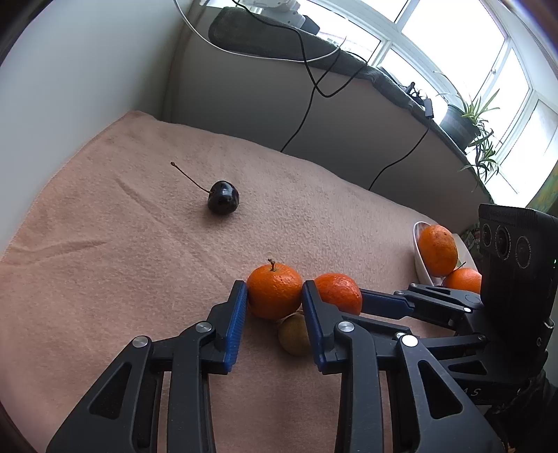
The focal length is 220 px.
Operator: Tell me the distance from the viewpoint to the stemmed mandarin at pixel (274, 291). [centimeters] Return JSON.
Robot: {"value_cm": 11.5}
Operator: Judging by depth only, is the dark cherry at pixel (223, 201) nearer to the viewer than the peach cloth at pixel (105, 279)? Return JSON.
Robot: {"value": false}
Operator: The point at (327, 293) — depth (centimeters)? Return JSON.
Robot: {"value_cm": 12.6}
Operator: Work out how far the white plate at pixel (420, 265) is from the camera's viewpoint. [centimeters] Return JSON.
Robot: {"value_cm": 20.7}
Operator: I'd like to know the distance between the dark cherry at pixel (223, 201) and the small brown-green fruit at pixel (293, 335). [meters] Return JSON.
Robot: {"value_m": 0.109}
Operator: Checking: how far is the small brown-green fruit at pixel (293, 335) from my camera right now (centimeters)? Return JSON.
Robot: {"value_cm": 11.5}
